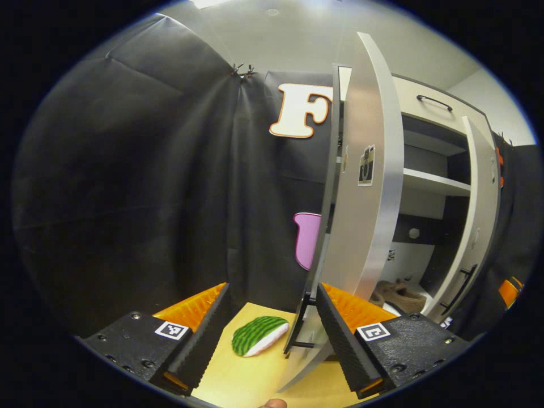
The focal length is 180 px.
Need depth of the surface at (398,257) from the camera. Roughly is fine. The camera is 56 centimetres from the surface at (398,257).
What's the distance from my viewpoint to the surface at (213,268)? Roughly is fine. About 63 centimetres.
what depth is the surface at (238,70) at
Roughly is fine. Its depth is about 70 centimetres.
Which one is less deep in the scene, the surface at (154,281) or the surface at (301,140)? The surface at (154,281) is closer.
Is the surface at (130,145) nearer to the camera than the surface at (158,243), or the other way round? the surface at (130,145)
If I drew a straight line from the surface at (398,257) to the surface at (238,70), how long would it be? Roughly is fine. My estimate is 126 centimetres.
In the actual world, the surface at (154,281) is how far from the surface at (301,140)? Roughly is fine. The distance is about 72 centimetres.
